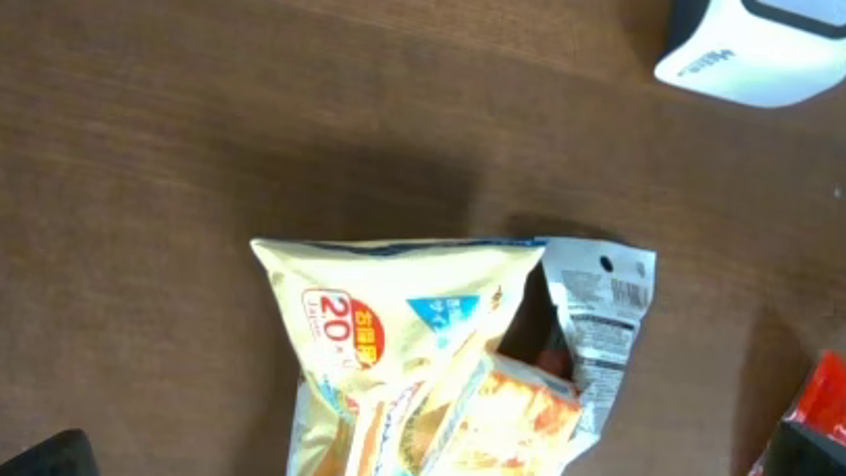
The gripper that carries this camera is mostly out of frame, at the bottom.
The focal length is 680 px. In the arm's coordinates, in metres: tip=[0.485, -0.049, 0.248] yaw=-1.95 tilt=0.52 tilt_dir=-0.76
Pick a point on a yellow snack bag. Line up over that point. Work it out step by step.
Yellow snack bag: at (400, 308)
Going straight down, the gripper lands at: (338, 318)
Gap right in the image: about 0.026 m
Gap up in the image: about 0.003 m
Image right, in the arm's axes = (cos(yaw), sin(yaw)) = (cos(-1.95), sin(-1.95)) = (-0.370, -0.929)
Image up, in the arm's axes = (-sin(yaw), cos(yaw)) = (0.929, -0.370)
Move = gap right * image right + gap up * image up = 0.026 * (-0.370, -0.929) + 0.003 * (0.929, -0.370) = (-0.007, -0.025) m
New position = tip + move = (0.485, -0.049) + (-0.007, -0.025) = (0.478, -0.074) m
Length of the move = sqrt((-0.007)^2 + (-0.025)^2) = 0.026 m
Lined up already (within 0.02 m)? 0.026 >= 0.02, so no
